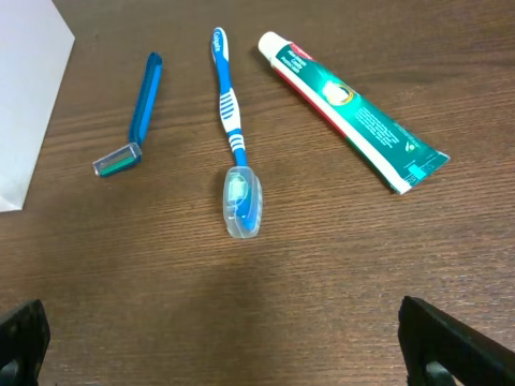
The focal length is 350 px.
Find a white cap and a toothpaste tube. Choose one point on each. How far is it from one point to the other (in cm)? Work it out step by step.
White cap: at (271, 43), depth ~ 24.3 cm
Toothpaste tube: at (405, 160), depth ~ 19.1 cm
Offset across the image ~ 10.8 cm
Depth offset = 24.3 - 19.1 = 5.2 cm
Distance = sqrt(offset across the image**2 + depth offset**2) = sqrt(10.8**2 + 5.2**2) = 12.0 cm
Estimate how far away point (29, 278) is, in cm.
21.4
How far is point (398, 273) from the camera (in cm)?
17.1
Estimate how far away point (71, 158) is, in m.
0.258
